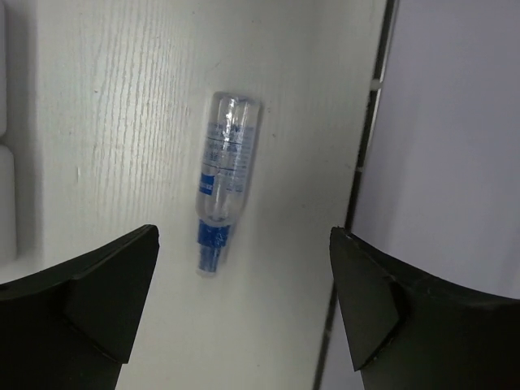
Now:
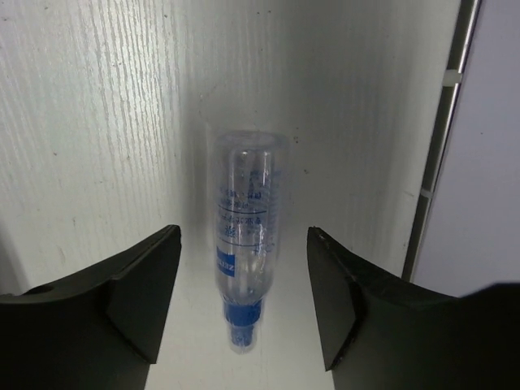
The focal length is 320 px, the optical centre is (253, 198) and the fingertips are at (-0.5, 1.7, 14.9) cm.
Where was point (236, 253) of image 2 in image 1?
[215, 175]
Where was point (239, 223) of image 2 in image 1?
[221, 149]
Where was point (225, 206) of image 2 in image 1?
[213, 136]
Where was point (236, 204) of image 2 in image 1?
[221, 135]
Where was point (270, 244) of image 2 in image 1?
[240, 182]
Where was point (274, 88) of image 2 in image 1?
[258, 69]
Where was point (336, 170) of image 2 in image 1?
[296, 138]
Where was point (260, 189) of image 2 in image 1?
[240, 127]
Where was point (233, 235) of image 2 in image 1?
[215, 159]
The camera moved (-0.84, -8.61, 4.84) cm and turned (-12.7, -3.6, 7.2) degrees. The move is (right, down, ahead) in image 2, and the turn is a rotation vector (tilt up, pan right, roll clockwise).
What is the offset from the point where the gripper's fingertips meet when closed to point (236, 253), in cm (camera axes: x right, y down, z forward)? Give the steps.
Same point in image 1: (215, 175)
Lens distortion: small
With the camera's turn undone = (215, 175) rotated by (12.7, 3.6, -7.2) degrees = (227, 106)
Disparity in y = 106 - 253 = -147 px
Pixels from centre = 106 - 198 = -92 px
Depth = (focal length * move down - pixels from centre * move ahead) / disparity = (320 * (-8.61) - (-92) * 4.84) / (-147) = (-2755.2 - (-445.28)) / (-147) = -2309.92 / (-147) = 15.7 cm
Right of the camera = (x - centre x) * depth / focal length = (236 - 253) * 15.7 / 320 = -0.8 cm
Down from the camera = (y - centre y) * depth / focal length = (253 - 198) * 15.7 / 320 = 2.7 cm
Offset = (right, down, depth) - fingertips = (-0.8, 2.7, 15.7) - (-0.5, 1.7, 14.9) = (-0.3, 1.0, 0.8) cm
If I closed now, would that point be between the fingertips? maybe
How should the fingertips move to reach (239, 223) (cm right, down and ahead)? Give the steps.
Same point in image 1: (221, 149)
Lens distortion: small
With the camera's turn undone = (221, 149) rotated by (12.7, 3.6, -7.2) degrees = (229, 77)
Disparity in y = 77 - 223 = -146 px
Pixels from centre = 77 - 198 = -121 px
Depth = (focal length * move down - pixels from centre * move ahead) / disparity = (320 * (-8.61) - (-121) * 4.84) / (-146) = (-2755.2 - (-585.64)) / (-146) = -2169.56 / (-146) = 14.9 cm
Right of the camera = (x - centre x) * depth / focal length = (239 - 253) * 14.9 / 320 = -0.7 cm
Down from the camera = (y - centre y) * depth / focal length = (223 - 198) * 14.9 / 320 = 1.2 cm
Offset = (right, down, depth) - fingertips = (-0.7, 1.2, 14.9) - (-0.5, 1.7, 14.9) = (-0.2, -0.5, 0.0) cm
If I closed now, would that point be between the fingertips? yes
